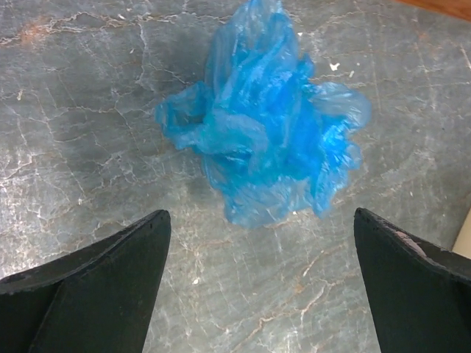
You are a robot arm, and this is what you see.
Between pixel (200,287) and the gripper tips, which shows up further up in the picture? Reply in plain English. The gripper tips are further up in the picture.
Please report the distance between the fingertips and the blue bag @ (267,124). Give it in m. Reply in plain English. The straight-line distance between the gripper tips and the blue bag @ (267,124) is 0.056 m.
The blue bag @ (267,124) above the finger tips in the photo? Yes.
